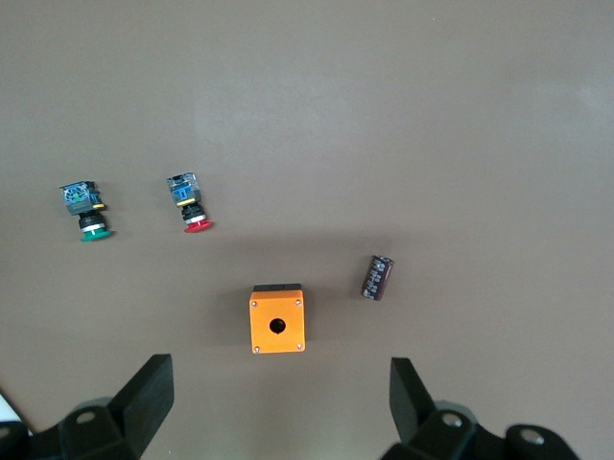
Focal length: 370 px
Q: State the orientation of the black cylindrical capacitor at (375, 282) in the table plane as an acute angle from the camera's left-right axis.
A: 73 deg
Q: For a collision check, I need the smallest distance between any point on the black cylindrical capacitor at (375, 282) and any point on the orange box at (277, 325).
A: 9 cm
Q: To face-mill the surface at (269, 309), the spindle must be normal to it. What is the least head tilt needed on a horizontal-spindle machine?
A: 87 deg
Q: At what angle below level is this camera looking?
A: 79 deg
